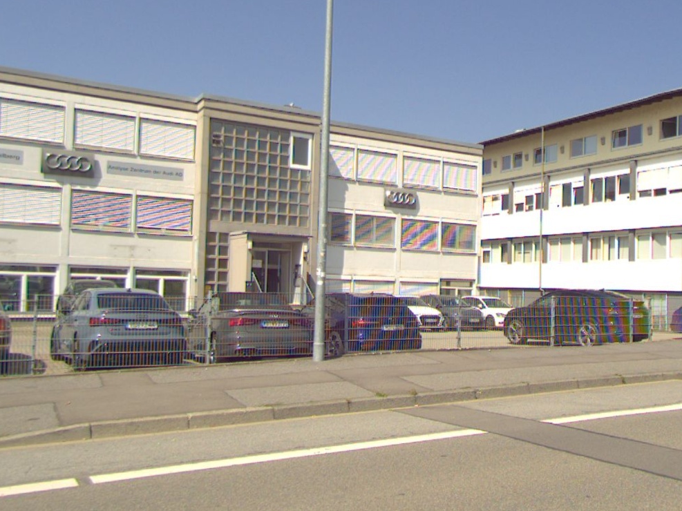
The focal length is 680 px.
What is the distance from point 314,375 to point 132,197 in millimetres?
20306

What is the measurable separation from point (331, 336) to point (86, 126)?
19.3 meters

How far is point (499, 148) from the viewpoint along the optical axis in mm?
50254

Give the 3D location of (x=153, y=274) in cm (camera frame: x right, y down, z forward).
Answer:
(-755, 75, 2815)

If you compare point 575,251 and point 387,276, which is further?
point 575,251

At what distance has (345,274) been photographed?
3232 centimetres

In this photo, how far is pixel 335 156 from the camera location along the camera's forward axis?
32.3 m

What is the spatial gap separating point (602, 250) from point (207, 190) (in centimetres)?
2381

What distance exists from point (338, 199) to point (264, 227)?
4340 millimetres

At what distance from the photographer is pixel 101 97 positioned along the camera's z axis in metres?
27.5

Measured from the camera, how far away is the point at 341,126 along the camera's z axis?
32.4 meters

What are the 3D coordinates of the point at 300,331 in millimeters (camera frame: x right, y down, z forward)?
(-709, 1310, 12257)

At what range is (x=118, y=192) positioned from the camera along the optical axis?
91.2ft

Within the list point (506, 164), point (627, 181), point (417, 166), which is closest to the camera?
point (417, 166)

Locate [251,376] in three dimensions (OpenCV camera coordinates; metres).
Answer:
(-1.24, 1.64, 9.63)

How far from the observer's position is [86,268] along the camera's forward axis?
27.3 meters

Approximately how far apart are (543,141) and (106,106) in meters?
29.8

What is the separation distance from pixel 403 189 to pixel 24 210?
16760mm

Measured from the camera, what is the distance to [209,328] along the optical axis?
1299cm

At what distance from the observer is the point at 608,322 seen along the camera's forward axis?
674 inches

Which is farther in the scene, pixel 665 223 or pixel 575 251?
pixel 575 251

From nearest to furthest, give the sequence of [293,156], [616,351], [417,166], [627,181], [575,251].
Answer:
[616,351], [293,156], [417,166], [627,181], [575,251]

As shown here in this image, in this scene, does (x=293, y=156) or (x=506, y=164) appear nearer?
(x=293, y=156)
